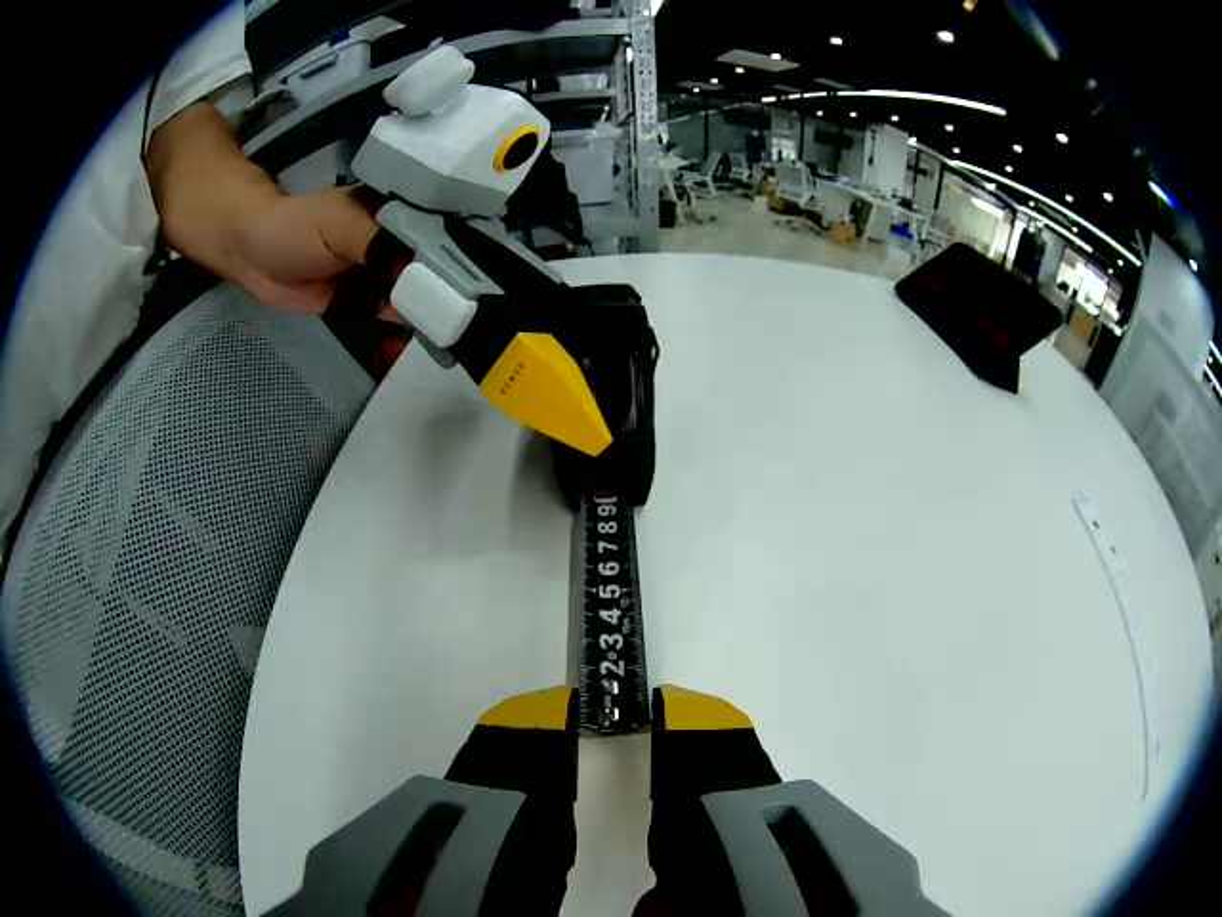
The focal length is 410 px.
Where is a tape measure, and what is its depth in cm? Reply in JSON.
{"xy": [613, 682], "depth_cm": 11.7}
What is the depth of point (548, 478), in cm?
21.2
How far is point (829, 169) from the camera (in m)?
3.59
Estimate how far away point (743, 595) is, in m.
0.16
